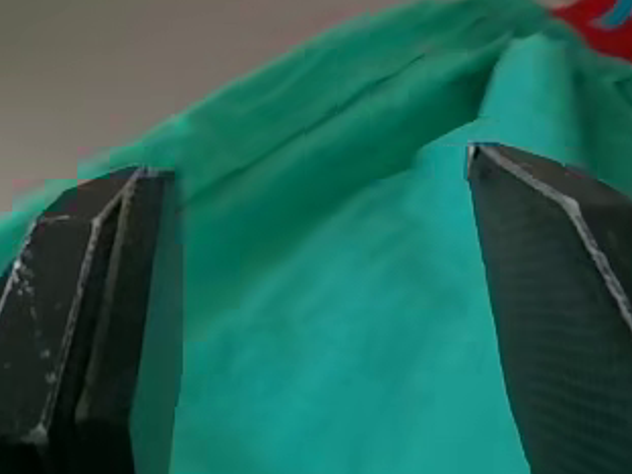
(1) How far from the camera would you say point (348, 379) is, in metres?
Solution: about 0.219 m
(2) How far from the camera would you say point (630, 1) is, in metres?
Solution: about 0.421 m
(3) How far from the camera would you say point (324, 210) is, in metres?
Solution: about 0.271 m
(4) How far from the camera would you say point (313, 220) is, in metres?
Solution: about 0.268 m
